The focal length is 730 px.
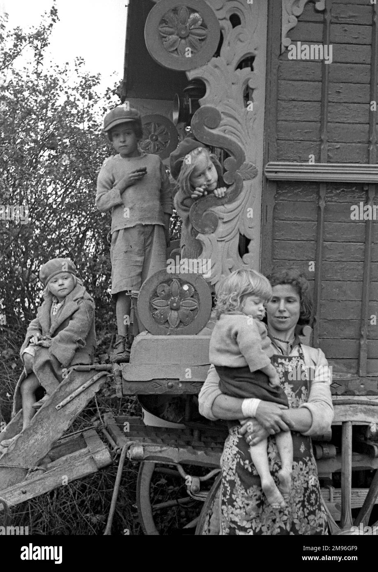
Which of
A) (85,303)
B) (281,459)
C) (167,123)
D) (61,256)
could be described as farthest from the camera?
(61,256)

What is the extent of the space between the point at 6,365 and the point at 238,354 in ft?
20.6

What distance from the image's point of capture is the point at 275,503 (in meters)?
4.04

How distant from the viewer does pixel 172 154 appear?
5422 millimetres

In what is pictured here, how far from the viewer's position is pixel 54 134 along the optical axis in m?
10.8

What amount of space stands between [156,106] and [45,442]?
14.2ft

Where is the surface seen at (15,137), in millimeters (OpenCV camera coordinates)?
(-2493, -2136, 10547)

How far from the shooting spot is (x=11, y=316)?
10.1 metres

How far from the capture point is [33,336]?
230 inches

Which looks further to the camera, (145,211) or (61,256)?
(61,256)

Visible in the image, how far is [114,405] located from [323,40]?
607 cm

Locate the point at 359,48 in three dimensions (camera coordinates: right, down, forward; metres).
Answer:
(1.21, -1.68, 5.20)

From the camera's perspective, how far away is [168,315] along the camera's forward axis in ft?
16.2

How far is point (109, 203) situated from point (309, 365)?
2.75 metres

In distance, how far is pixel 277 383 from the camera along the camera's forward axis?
13.8 feet

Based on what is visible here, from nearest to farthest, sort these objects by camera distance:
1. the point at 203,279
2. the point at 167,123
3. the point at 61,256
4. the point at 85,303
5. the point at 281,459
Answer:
1. the point at 281,459
2. the point at 203,279
3. the point at 85,303
4. the point at 167,123
5. the point at 61,256

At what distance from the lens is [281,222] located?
5172 mm

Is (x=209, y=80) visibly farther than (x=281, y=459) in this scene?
Yes

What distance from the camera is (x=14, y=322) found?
33.3 ft

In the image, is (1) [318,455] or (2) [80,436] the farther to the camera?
(2) [80,436]

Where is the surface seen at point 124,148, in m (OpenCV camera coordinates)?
(-0.59, -1.25, 6.66)

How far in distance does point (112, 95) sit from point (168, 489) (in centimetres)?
609

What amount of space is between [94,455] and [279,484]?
1617mm
